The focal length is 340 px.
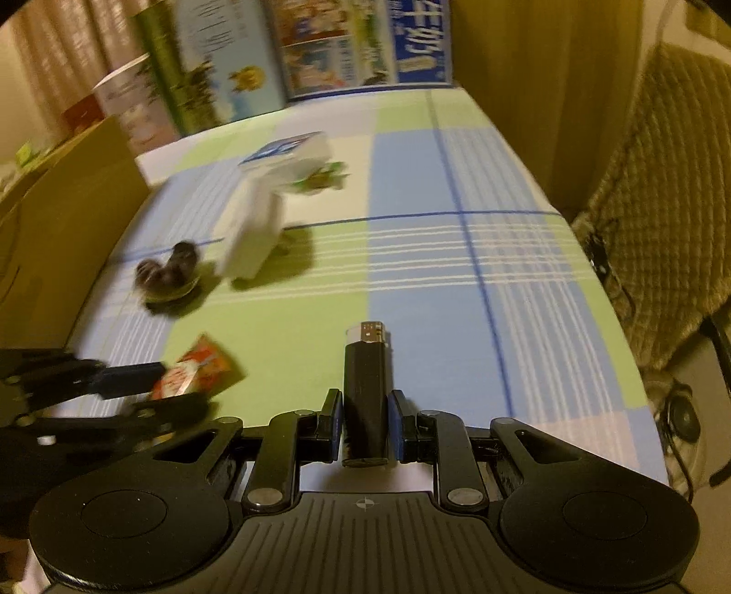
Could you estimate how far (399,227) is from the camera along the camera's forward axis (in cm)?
26.2

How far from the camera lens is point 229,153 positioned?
40.5 cm

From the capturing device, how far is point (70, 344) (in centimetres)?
24.0

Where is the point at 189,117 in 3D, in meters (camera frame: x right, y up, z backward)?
(-0.304, 0.349, -0.468)

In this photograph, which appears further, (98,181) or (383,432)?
(98,181)

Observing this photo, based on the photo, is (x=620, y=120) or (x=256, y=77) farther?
(x=620, y=120)

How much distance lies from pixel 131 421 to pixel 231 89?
53.8 centimetres

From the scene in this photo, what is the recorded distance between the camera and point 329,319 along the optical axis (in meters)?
0.218

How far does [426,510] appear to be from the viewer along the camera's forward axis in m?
0.054

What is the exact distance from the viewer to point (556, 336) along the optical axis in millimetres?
186

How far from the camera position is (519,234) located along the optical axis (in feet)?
0.796

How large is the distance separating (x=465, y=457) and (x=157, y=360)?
22.5cm

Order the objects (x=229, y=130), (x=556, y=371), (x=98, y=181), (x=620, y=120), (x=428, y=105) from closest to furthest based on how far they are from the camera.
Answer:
(x=556, y=371), (x=98, y=181), (x=428, y=105), (x=229, y=130), (x=620, y=120)

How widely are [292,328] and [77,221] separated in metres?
0.274

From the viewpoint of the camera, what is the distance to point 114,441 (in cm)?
10.6

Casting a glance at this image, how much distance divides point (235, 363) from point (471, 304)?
0.509ft

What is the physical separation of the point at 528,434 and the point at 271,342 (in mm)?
169

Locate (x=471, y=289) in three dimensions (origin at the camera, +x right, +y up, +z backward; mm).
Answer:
(71, 18, -217)

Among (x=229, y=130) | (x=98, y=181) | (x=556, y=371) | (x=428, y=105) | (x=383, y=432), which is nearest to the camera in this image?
(x=383, y=432)

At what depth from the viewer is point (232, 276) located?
234mm

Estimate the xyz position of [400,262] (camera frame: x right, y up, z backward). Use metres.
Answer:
(0.026, 0.038, -0.239)

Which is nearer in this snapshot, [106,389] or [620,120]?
[106,389]

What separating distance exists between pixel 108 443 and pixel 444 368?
17.1 cm
